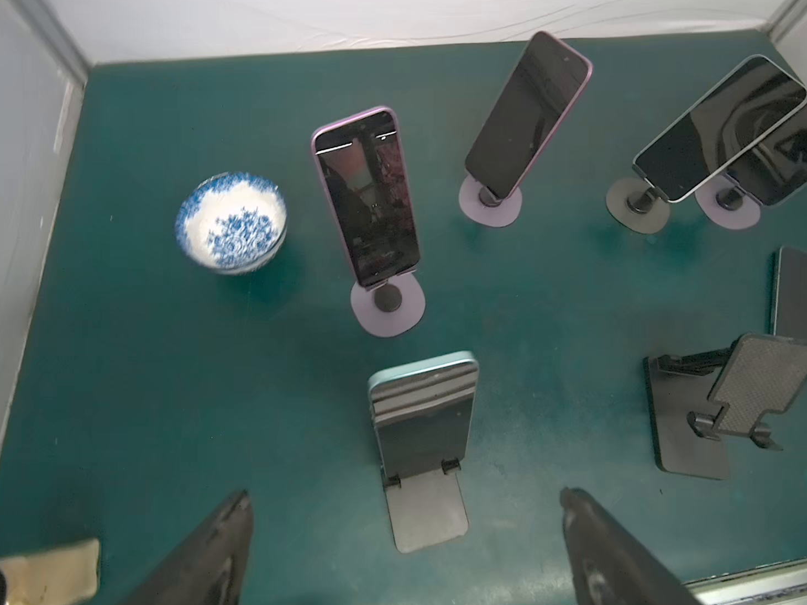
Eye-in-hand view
What direction, left or right, puts the gripper in line with the bare phone stand near (714, 390)? Tell me briefly. -> Looks like right.
From where this photo was taken, how far away is the bare phone stand near (714, 390)? Tell me briefly. -> Looks like 319 millimetres.
